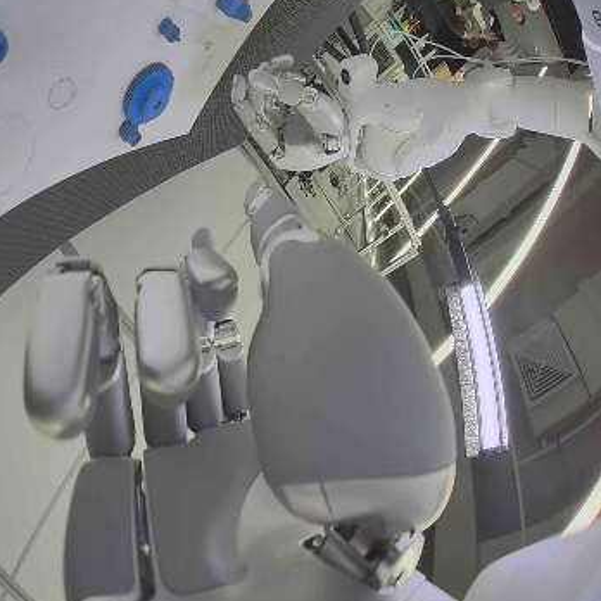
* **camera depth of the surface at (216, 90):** 291 mm
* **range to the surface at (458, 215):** 2570 mm
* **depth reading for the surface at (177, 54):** 162 mm
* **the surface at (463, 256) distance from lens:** 578 mm
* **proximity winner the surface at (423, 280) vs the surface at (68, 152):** The surface at (68, 152)
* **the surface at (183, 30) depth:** 142 mm
